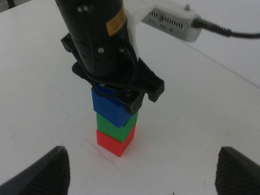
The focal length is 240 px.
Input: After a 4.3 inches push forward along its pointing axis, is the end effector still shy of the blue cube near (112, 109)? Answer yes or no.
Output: Yes
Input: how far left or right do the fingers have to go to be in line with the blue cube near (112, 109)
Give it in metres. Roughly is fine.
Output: From here, 0.03 metres to the left.
